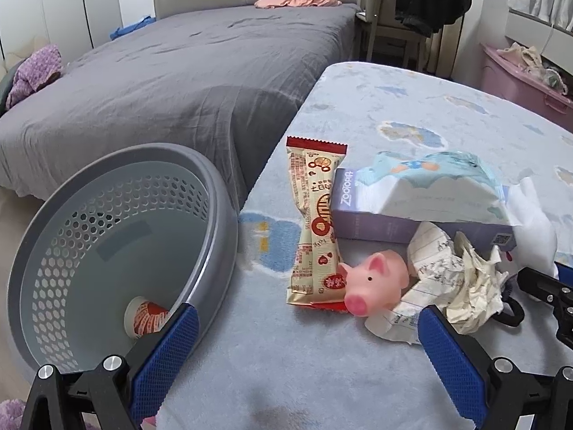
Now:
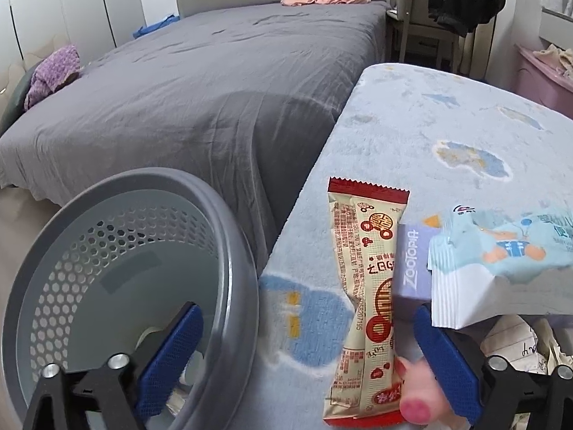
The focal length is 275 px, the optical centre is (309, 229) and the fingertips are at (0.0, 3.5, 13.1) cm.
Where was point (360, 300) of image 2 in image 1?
[307, 209]
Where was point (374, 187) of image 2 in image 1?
[319, 142]
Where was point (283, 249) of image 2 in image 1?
[256, 195]
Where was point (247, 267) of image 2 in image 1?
[230, 210]
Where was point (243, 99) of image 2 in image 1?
[222, 91]
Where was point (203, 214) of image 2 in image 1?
[195, 176]
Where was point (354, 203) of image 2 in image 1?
[305, 153]
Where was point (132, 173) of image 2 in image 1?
[131, 148]
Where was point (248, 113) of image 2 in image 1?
[227, 103]
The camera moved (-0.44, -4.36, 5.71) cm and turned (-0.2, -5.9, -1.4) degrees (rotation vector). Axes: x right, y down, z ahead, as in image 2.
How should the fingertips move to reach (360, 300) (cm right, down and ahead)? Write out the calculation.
Same point in image 1: (307, 209)
Lens distortion: small
Without the rotation = (307, 209) rotated by (0.2, 5.9, 1.4) degrees = (336, 208)
Parallax in y = 208 − 300 = -92 px
Pixels from centre = 208 − 229 = -21 px
Depth = (focal length × move down − pixels from centre × move ahead) ÷ parallax = (275 × (-4.36) − (-21) × 5.71) ÷ (-92) = (-1199 − (-119.91)) ÷ (-92) = -1079.09 ÷ (-92) = 11.7 cm
Right of the camera = (x − centre x) × depth ÷ focal length = (360 − 309) × 11.7 ÷ 275 = 2.2 cm
Down from the camera = (y − centre y) × depth ÷ focal length = (300 − 229) × 11.7 ÷ 275 = 3.0 cm
Offset = (right, down, depth) − fingertips = (2.2, 3.0, 11.7) − (0.0, 3.5, 13.1) = (2.2, -0.5, -1.4) cm
Between the fingers? maybe
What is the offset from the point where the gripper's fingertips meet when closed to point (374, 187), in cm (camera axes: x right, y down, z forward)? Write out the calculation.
Same point in image 1: (319, 142)
Lens distortion: too large to triangulate
Estimated depth ≈ 14.3 cm
Right of the camera ≈ 3.5 cm
Down from the camera ≈ -2.3 cm
Offset = (right, down, depth) − fingertips = (3.5, -2.3, 14.3) − (0.0, 3.5, 13.1) = (3.5, -5.8, 1.2) cm
Between the fingers? no
